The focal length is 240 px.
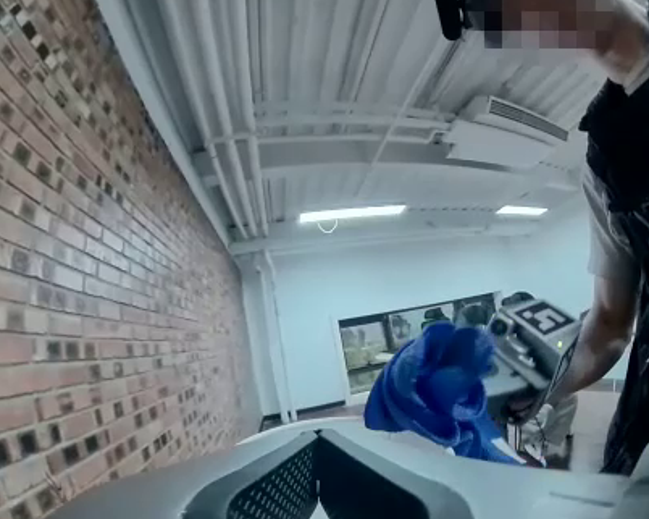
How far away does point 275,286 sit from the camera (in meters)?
3.419

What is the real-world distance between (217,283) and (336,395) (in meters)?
2.441

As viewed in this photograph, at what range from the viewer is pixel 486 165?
106.16 inches

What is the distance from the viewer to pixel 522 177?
293.2 cm

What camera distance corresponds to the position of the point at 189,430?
0.888 m

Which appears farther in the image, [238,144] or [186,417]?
[238,144]

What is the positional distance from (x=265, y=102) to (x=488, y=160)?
2.291 meters

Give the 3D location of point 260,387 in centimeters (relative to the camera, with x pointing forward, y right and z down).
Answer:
(306.0, -90.4, 178.5)

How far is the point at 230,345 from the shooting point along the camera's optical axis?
6.941 ft

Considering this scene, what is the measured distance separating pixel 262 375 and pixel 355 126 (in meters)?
3.208

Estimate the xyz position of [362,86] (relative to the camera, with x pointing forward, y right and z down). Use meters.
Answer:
(1.832, 0.311, -1.415)

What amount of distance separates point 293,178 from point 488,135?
6.671ft

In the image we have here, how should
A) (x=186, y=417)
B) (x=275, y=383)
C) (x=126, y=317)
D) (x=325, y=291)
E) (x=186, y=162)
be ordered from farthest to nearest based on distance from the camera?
1. (x=325, y=291)
2. (x=275, y=383)
3. (x=186, y=162)
4. (x=186, y=417)
5. (x=126, y=317)

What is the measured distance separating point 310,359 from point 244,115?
10.028 feet

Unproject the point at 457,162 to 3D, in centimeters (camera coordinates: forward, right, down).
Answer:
(258.2, 149.7, -113.8)

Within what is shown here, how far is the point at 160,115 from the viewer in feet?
3.794

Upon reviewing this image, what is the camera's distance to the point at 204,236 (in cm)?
194.9

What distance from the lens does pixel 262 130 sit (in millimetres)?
1951

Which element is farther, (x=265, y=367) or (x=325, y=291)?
(x=325, y=291)

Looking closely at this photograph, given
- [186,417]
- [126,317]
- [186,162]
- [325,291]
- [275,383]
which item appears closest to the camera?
[126,317]

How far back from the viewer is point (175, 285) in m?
1.174

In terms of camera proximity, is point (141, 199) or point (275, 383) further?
point (275, 383)

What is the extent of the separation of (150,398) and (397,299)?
367.8 cm
